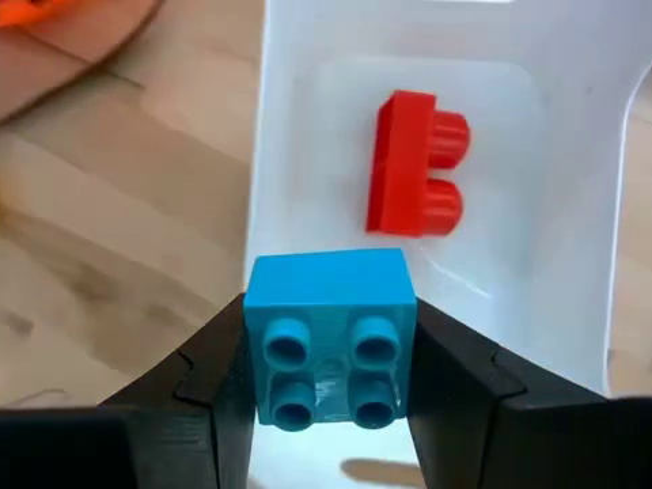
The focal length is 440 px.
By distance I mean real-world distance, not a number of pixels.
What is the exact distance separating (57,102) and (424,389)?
25.1 centimetres

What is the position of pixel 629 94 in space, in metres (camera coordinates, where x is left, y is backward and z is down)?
(-0.153, -0.235, -0.076)

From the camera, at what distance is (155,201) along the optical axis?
235 mm

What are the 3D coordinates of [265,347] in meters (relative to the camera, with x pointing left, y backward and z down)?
(0.012, -0.083, 0.019)

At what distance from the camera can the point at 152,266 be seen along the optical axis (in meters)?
0.235

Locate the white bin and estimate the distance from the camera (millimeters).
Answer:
(618, 162), 234 millimeters

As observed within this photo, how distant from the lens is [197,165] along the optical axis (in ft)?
0.773

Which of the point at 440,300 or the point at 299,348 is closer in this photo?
the point at 299,348

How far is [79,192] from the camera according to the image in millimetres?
236

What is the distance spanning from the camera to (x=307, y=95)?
0.235m

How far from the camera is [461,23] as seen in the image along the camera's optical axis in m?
0.236

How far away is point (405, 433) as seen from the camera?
23.3 centimetres

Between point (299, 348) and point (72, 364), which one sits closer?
point (299, 348)

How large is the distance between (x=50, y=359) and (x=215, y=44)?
0.646ft

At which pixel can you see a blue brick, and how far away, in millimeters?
(330,336), 84 millimeters

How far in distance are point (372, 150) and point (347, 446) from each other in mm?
155

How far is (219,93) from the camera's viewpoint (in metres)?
0.236

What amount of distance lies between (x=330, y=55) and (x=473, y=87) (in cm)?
7.6
